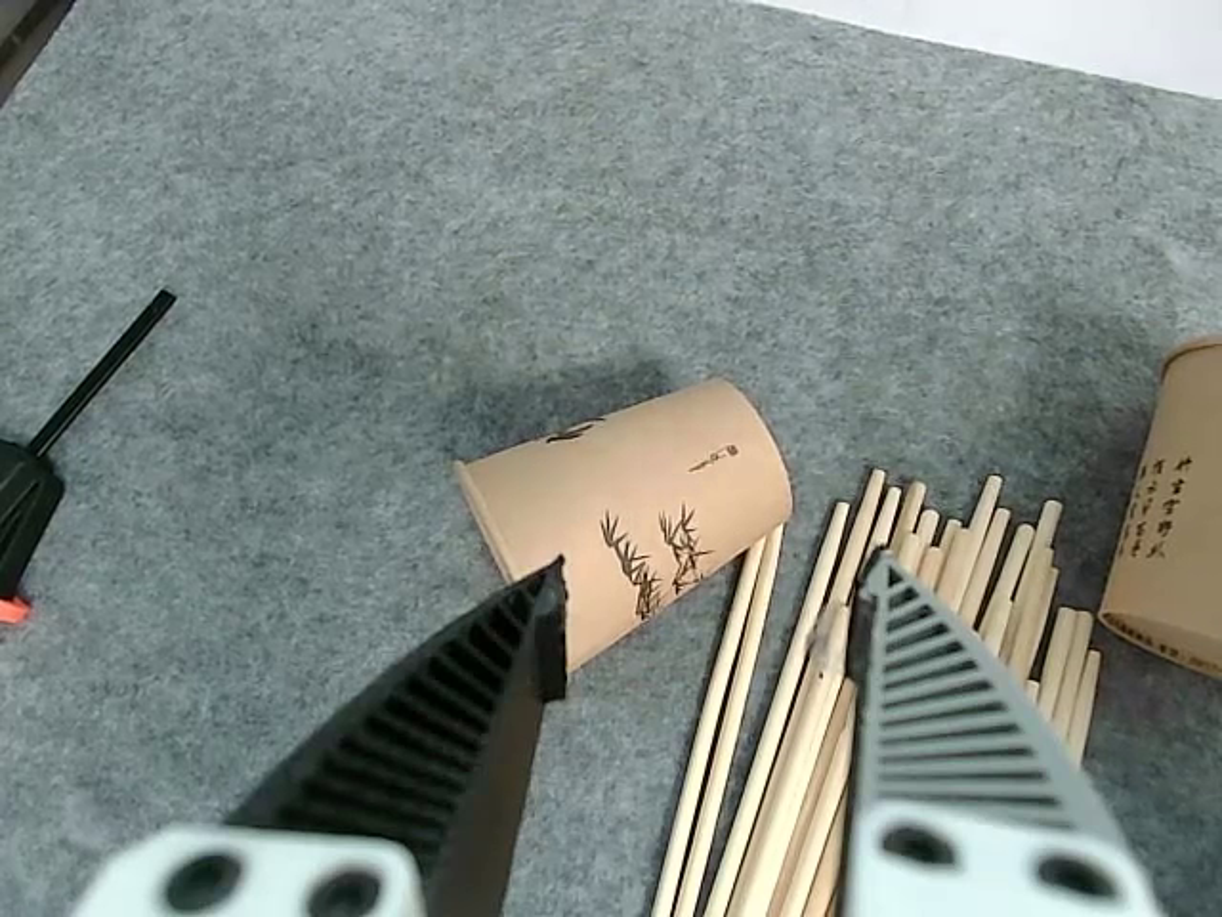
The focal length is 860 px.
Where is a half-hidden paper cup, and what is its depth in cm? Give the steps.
Pixel: (655, 491)
Edges: (583, 424), (692, 585)
Apparent size = sqrt((692 - 583)^2 + (585 - 424)^2) = 194 px
Actual size: about 5.8 cm
Distance from the camera = focal length * actual size / apparent size = 860 * 5.8 / 194 = 25.7 cm
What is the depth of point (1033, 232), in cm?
32.6
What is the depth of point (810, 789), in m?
0.264
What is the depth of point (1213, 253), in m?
0.317
